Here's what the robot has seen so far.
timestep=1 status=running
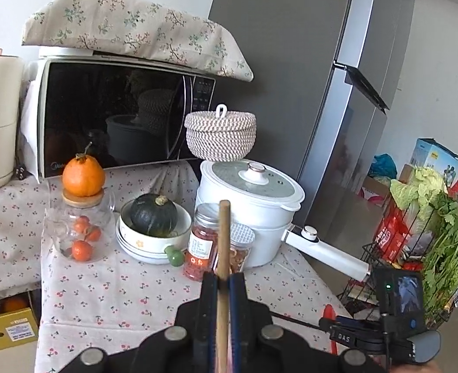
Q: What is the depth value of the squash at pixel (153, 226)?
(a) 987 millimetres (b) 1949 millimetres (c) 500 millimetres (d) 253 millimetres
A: c
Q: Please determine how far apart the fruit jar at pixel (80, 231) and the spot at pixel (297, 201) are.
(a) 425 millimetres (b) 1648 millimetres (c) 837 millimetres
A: a
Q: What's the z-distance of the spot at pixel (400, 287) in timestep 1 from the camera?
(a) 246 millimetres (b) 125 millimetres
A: a
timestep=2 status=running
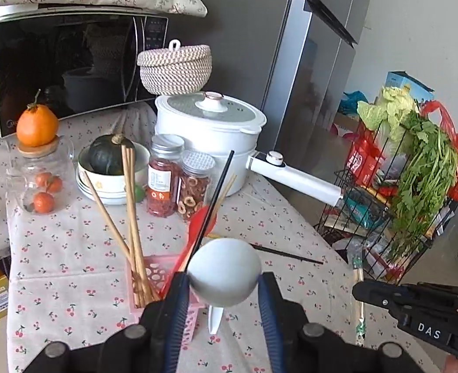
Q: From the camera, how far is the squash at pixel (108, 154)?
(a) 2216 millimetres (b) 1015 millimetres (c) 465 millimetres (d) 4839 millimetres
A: c
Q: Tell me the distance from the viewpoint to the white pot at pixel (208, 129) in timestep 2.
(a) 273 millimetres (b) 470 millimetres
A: b
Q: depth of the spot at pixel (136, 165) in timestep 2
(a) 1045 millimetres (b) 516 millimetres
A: b
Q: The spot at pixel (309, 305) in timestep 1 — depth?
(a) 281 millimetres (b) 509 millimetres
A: b
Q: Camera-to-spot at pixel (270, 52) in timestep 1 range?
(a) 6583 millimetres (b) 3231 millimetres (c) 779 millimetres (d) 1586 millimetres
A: c
